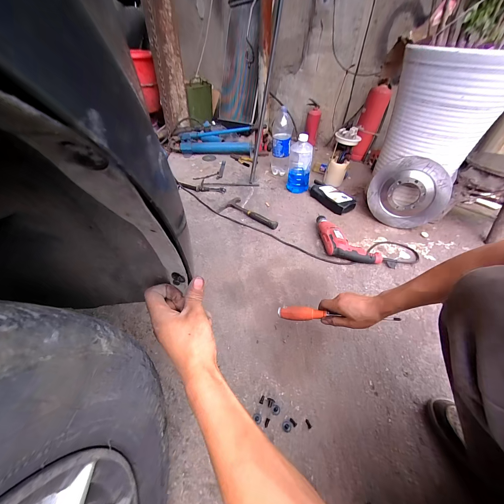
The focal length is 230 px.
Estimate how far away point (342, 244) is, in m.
0.873
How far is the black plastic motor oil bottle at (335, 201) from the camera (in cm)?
111.8
